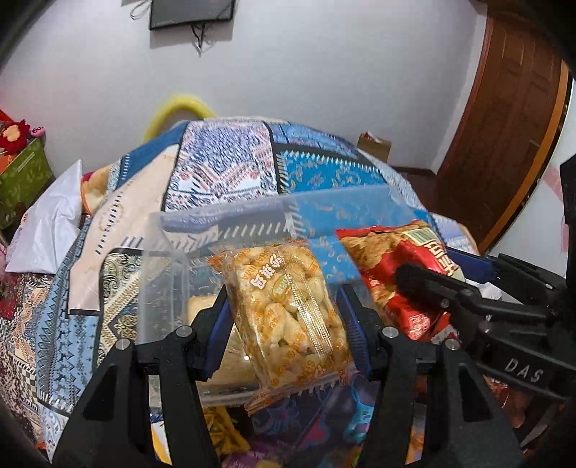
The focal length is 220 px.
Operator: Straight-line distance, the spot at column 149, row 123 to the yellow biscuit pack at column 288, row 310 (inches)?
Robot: 50.1 inches
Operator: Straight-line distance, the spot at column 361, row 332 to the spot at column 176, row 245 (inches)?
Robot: 9.2 inches
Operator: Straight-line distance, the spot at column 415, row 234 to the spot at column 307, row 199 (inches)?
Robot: 7.1 inches
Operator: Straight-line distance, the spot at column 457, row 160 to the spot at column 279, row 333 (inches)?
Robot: 84.9 inches
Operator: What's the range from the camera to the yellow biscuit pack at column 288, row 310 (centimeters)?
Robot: 9.5 centimeters
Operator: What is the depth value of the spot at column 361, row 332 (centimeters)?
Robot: 7.7 centimeters
